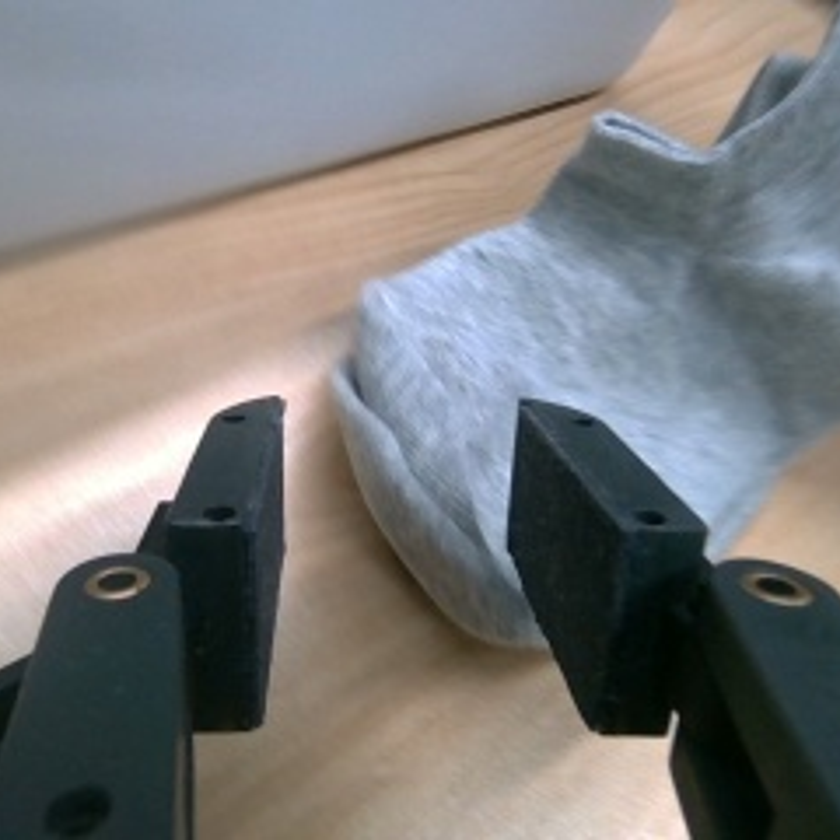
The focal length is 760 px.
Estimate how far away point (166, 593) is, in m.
0.066
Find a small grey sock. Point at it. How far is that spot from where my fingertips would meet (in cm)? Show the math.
Where the fingertips would meet: pixel (390, 471), depth ≈ 11.4 cm
Small grey sock: pixel (708, 302), depth ≈ 15.8 cm
Forward = object depth − fingertip depth = 15.8 − 11.4 = 4.4 cm
Right of the fingertips ≈ 7.0 cm
Down from the fingertips ≈ -3.2 cm
Total distance = √(forward² + right² + down²) = √(4.4² + 7.0² + (-3.2)²) = 8.9 cm
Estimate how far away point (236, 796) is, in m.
0.102
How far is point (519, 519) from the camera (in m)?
0.097
